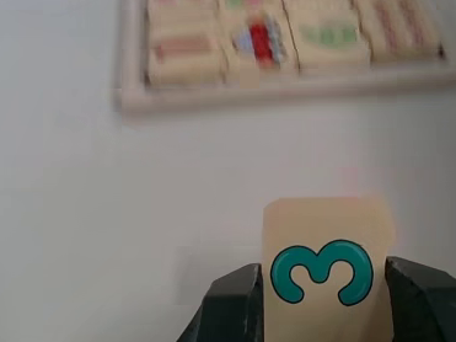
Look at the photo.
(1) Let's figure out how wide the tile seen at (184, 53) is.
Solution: In reality, the tile seen at (184, 53) is 1.1 inches wide.
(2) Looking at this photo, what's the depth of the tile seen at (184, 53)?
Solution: The tile seen at (184, 53) sits 7.2 inches from the camera.
